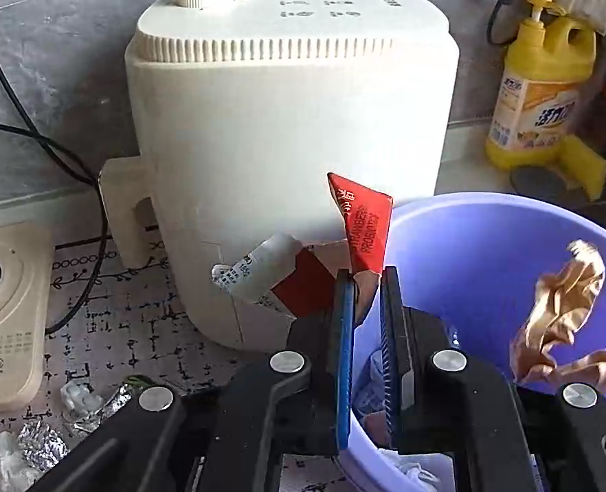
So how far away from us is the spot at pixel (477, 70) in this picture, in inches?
19
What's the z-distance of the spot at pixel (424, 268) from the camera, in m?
0.25
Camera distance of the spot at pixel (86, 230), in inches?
17
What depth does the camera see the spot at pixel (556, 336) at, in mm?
147
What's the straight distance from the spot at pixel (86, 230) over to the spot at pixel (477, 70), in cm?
52
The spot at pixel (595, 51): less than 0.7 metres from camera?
Yep.
